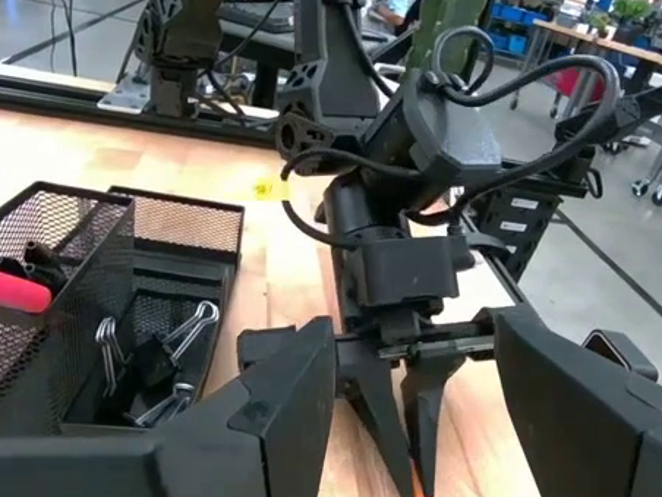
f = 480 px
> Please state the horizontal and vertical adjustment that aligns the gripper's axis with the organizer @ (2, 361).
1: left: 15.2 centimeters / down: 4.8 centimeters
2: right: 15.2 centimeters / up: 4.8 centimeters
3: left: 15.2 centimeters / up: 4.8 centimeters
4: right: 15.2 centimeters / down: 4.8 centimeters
1
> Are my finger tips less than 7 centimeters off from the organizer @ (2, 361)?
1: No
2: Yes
1
